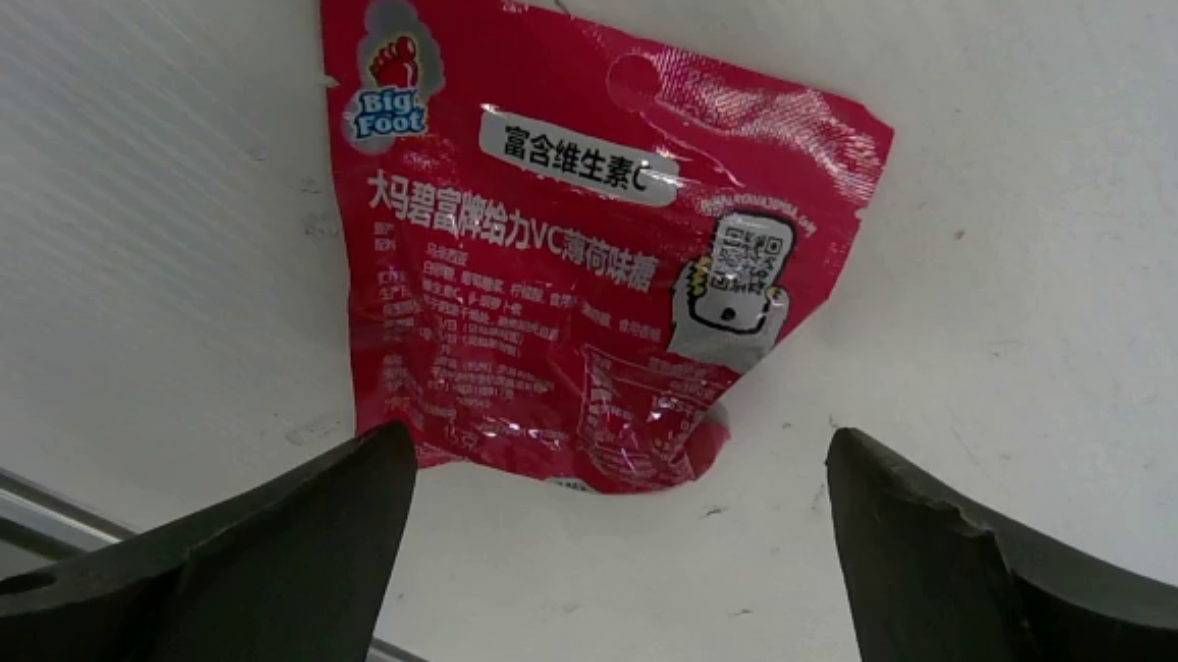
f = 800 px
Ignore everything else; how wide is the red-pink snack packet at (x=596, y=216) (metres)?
0.081 m or so.
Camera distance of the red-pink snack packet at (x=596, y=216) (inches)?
It's roughly 5.0 in from the lens.
